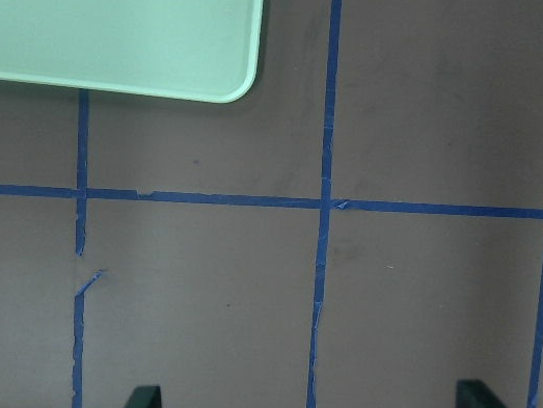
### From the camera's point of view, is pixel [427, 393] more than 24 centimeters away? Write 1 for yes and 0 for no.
1

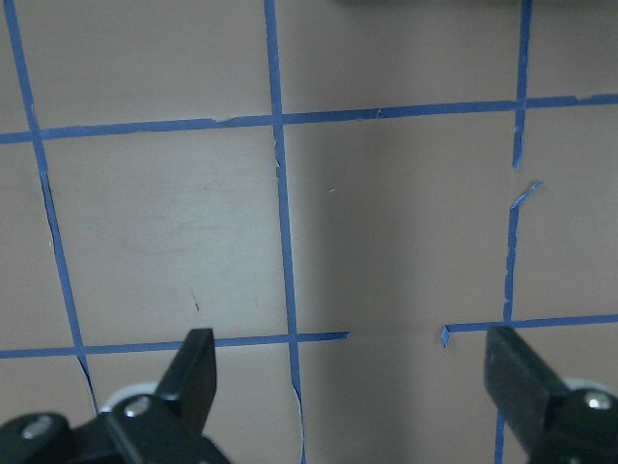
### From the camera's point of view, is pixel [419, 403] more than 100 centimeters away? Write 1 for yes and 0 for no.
0

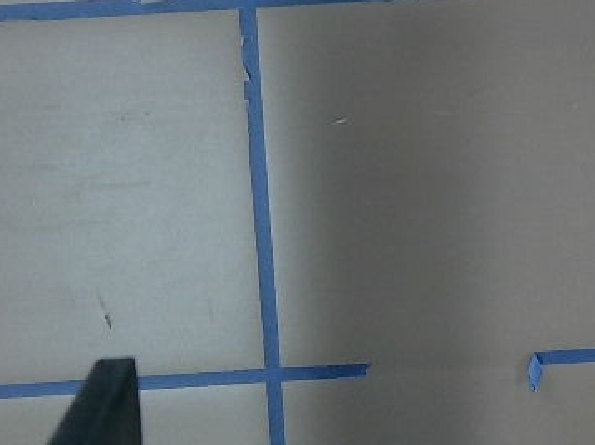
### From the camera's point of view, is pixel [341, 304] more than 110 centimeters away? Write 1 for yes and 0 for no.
0

